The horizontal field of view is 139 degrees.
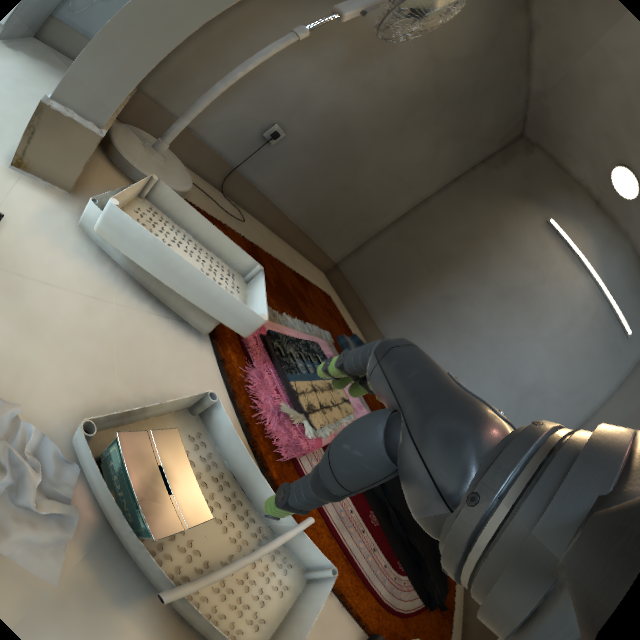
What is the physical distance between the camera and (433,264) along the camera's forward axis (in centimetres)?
190.2

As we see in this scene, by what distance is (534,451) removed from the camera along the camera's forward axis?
0.149 ft

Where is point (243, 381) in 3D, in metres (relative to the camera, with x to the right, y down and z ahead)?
(-0.156, 0.125, 0.513)

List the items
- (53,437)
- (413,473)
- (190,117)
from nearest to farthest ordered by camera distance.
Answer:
(413,473) < (53,437) < (190,117)

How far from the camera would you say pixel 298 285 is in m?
1.319

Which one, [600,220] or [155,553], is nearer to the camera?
[155,553]

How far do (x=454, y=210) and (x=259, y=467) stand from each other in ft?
7.438

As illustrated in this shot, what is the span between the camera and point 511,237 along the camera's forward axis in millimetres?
1641

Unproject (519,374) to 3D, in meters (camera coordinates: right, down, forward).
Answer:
(1.409, 0.385, 1.464)

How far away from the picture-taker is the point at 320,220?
1737 millimetres

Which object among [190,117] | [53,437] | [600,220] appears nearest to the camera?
[53,437]

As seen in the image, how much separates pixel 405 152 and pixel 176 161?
1439mm

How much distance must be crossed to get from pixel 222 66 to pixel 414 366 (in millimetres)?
1241

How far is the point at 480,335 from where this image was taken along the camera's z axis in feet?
5.416

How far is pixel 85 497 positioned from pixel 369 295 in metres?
2.077

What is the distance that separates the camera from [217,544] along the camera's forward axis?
0.775 feet

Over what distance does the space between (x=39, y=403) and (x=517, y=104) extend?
305.0 cm

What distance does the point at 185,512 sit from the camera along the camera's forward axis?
17.3 centimetres

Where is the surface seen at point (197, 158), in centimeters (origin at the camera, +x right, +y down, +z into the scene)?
(-56.2, -74.1, 96.3)

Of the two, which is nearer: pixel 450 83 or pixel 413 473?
pixel 413 473

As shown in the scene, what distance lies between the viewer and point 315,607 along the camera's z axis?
0.207m

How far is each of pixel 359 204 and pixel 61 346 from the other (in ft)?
6.151

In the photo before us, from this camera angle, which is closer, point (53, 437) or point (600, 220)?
point (53, 437)
